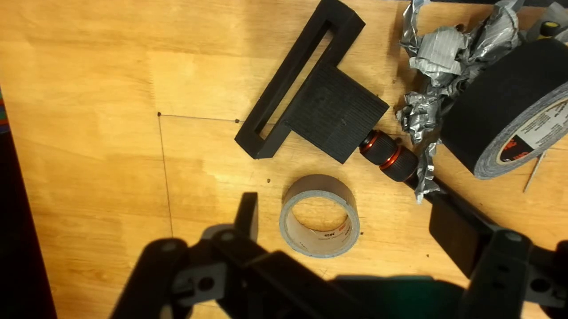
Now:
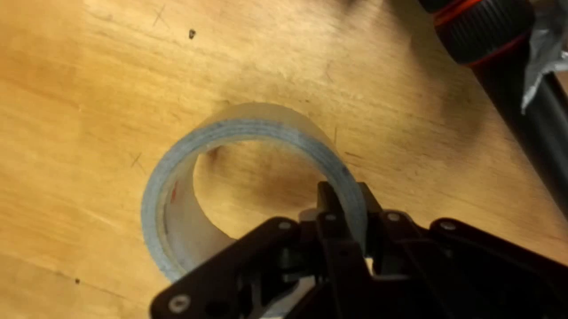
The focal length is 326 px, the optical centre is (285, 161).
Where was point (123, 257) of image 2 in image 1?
hidden
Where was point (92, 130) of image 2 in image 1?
hidden
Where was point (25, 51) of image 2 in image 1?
[189, 204]
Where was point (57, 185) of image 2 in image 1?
hidden
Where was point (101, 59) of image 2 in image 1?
[227, 200]
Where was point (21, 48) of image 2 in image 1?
[187, 203]
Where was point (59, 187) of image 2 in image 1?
hidden
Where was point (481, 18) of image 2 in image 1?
[395, 169]
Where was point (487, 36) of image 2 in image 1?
[400, 174]
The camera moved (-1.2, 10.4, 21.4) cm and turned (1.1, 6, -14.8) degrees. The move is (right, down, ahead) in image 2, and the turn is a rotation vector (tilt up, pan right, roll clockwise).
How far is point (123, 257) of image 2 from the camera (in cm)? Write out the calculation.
Match in image 1: hidden, so can't triangulate
Depth by eye ≈ 27.1 cm
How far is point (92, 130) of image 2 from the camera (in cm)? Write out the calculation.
Match in image 1: hidden, so can't triangulate
Depth by eye ≈ 24.0 cm
